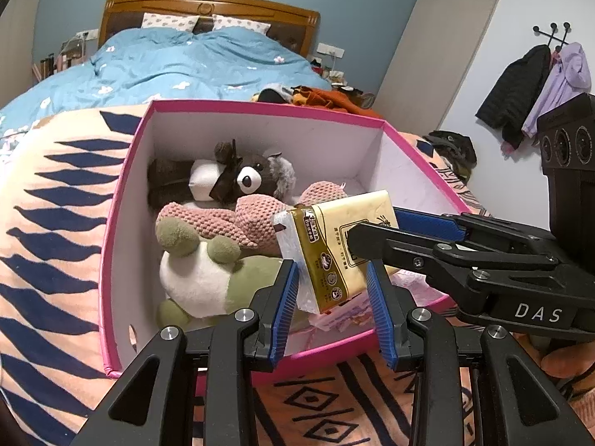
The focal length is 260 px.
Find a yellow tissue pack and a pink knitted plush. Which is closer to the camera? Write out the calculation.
Yellow tissue pack: at (310, 234), depth ≈ 12.1 cm
Pink knitted plush: at (248, 224), depth ≈ 20.0 cm
Comparison: 12.1 < 20.0
Closer: yellow tissue pack
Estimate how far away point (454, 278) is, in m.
0.09
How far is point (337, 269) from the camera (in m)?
0.12
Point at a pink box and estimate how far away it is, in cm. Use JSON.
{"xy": [364, 153], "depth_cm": 36.0}
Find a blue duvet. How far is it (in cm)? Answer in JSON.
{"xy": [141, 65], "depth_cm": 81.4}
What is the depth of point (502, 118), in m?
1.19
